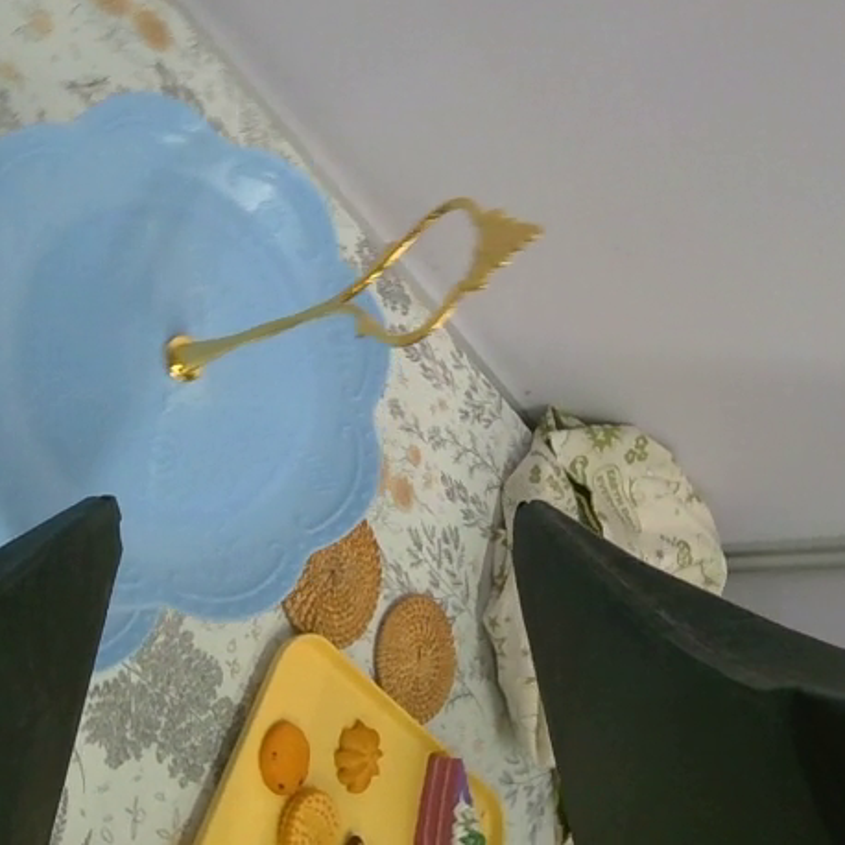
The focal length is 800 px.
How far forward along the gripper's axis does the yellow tray seen at (321, 696) sit relative to the gripper's fingertips? A rough figure will do. Reply in plain English. Answer: The yellow tray seen at (321, 696) is 12 cm ahead.
